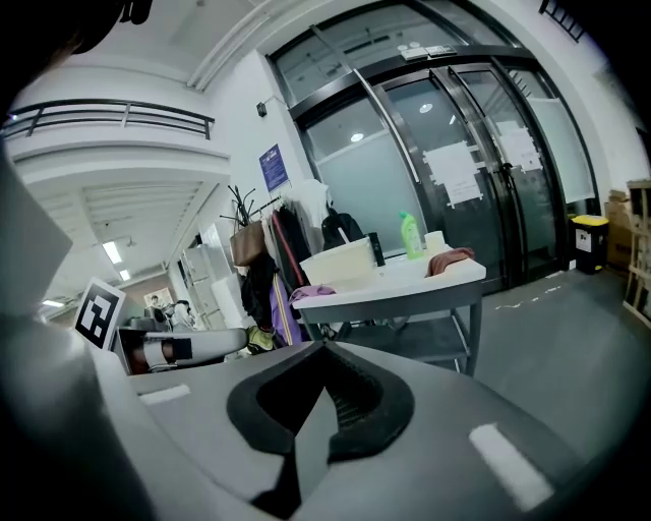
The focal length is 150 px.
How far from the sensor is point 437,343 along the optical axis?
1.793 ft

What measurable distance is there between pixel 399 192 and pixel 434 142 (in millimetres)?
619

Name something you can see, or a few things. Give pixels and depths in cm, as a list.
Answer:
- basket (339, 265): 71.6 cm

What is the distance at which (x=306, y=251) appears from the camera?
120.9cm

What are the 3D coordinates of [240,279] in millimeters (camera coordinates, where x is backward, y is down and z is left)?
(-1381, 145, 827)

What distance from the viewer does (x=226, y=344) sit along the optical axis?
12.0 cm

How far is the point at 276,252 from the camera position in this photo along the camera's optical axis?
122.1 cm

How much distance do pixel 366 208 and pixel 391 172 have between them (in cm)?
44.2

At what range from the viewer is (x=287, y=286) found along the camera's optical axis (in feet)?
4.008

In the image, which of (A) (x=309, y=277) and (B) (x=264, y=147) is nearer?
(A) (x=309, y=277)

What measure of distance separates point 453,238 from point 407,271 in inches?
40.28

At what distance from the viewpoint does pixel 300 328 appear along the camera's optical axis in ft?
3.992

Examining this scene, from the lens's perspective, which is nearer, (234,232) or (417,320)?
(417,320)

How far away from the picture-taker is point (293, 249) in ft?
3.952

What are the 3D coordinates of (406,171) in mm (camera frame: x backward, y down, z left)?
(-1265, -905, -783)

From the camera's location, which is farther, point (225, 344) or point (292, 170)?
point (292, 170)

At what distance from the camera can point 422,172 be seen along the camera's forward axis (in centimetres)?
115.8

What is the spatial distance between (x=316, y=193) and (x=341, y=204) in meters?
0.513
